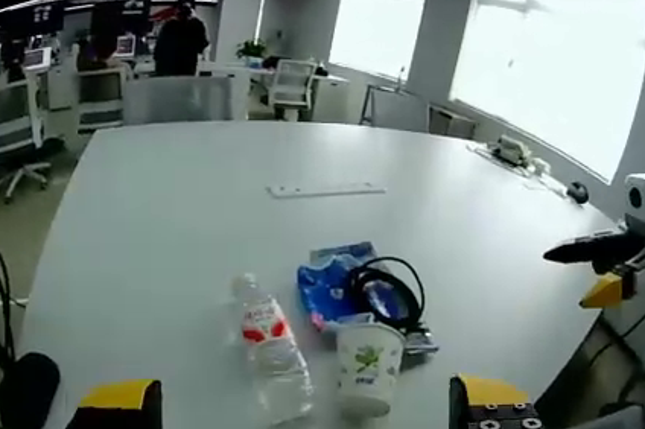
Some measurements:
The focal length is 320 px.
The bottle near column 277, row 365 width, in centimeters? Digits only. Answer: 4.7
